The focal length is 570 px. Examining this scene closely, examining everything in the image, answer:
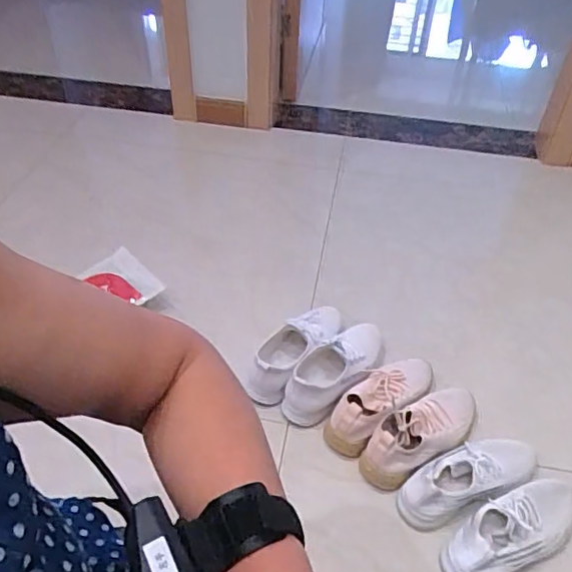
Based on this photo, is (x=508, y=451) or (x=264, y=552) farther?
(x=508, y=451)

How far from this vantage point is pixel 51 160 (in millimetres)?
1661

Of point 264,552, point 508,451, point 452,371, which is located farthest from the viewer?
point 452,371

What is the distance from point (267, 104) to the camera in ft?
6.724

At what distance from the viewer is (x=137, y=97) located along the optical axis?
182.6cm

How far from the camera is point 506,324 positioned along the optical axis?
1245 millimetres

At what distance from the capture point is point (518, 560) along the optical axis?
80.0 cm

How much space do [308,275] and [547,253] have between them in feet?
1.929

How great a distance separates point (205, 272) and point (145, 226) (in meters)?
0.223

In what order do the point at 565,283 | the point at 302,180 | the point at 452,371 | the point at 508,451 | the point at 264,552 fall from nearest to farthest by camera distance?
the point at 264,552 → the point at 508,451 → the point at 452,371 → the point at 565,283 → the point at 302,180

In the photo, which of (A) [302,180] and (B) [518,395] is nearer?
(B) [518,395]

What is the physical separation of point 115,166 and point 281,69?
76.0cm

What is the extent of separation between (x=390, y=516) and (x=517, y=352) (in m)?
0.499

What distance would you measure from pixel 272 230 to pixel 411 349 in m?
0.445

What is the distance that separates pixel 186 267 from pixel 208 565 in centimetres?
112.9

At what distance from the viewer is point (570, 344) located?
1187 millimetres

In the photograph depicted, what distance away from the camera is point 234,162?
155.8 centimetres

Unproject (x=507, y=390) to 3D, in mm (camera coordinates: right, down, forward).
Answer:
(441, 207, 1134)

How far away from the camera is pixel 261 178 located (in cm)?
152.5

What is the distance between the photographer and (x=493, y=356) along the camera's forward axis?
1.194 meters

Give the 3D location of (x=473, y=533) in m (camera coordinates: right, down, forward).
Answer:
(0.275, 0.364, 0.837)

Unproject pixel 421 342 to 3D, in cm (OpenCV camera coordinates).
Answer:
(28.7, 11.9, 120.7)

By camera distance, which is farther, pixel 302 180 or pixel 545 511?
pixel 302 180
